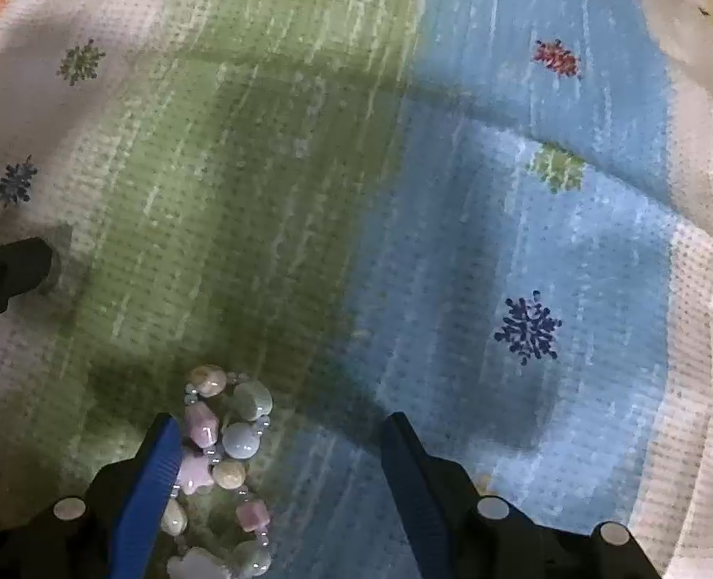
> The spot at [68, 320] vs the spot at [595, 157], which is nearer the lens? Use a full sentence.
Of the spot at [68, 320] and the spot at [595, 157], the camera is closer to the spot at [68, 320].
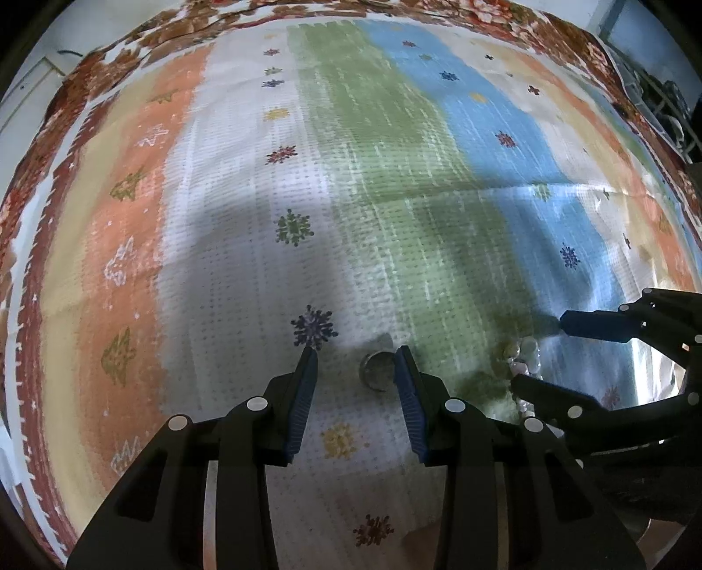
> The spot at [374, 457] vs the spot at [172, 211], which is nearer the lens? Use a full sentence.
Of the spot at [374, 457] and the spot at [172, 211], the camera is closer to the spot at [374, 457].
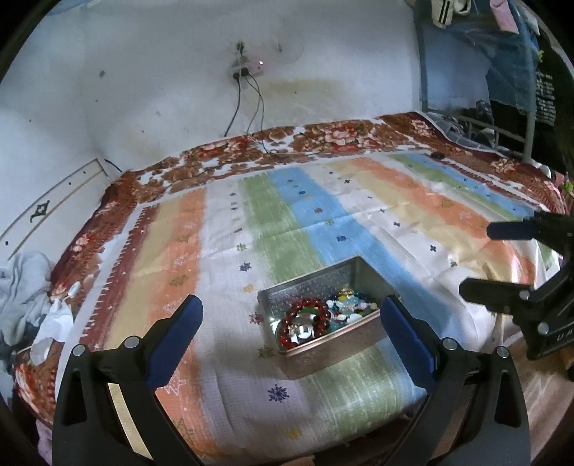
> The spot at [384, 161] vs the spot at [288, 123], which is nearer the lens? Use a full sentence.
Of the spot at [384, 161] and the spot at [288, 123], the camera is closer to the spot at [384, 161].
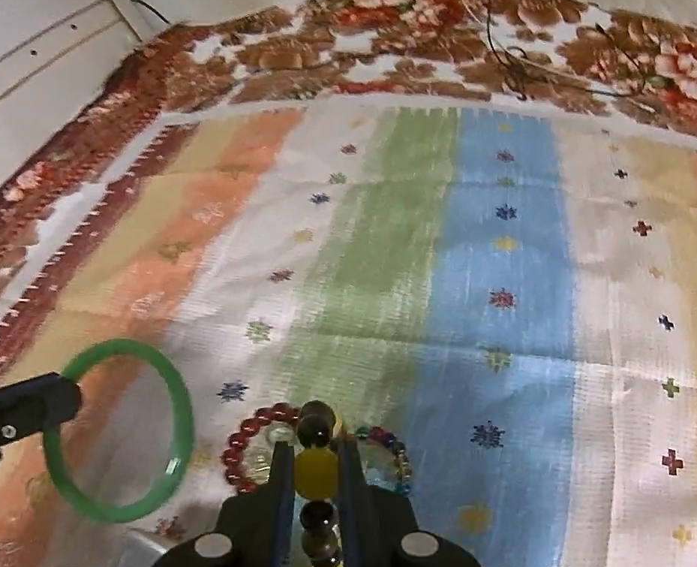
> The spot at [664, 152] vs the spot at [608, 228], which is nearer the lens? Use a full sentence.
Of the spot at [664, 152] and the spot at [608, 228], the camera is closer to the spot at [608, 228].
